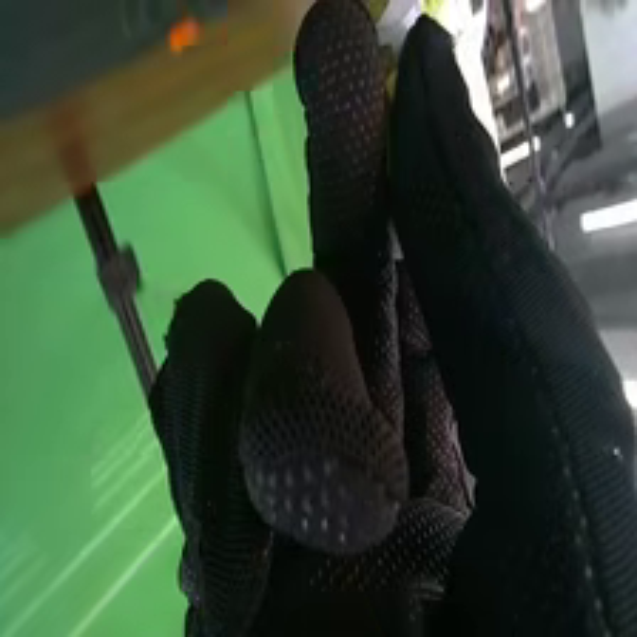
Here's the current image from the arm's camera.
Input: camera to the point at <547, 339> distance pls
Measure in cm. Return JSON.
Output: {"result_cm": 5.7}
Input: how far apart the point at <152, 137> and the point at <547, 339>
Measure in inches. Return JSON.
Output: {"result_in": 14.5}
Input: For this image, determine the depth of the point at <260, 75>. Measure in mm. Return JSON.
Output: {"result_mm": 394}
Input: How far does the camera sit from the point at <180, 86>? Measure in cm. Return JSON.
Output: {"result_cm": 29.8}
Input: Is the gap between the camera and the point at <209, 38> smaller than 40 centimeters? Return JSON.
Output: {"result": true}
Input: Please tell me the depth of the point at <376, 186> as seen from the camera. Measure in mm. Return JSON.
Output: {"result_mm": 79}
